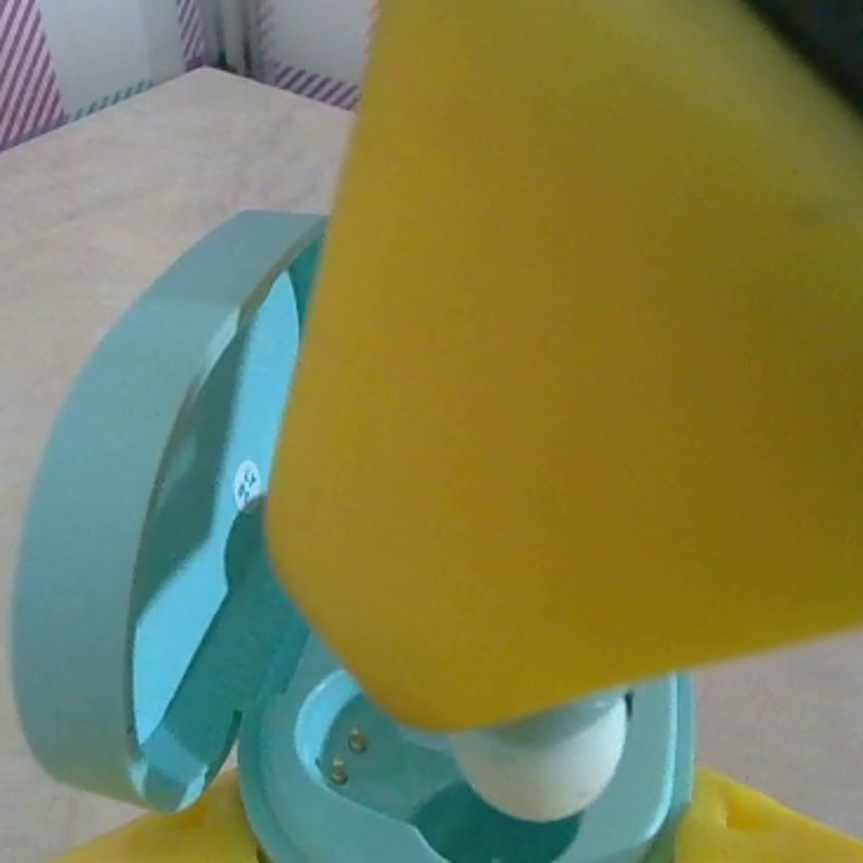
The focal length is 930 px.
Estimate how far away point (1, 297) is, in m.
0.458
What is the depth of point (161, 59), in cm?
69.6
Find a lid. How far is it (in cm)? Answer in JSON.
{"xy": [175, 527], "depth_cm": 7.8}
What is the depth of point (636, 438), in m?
0.036
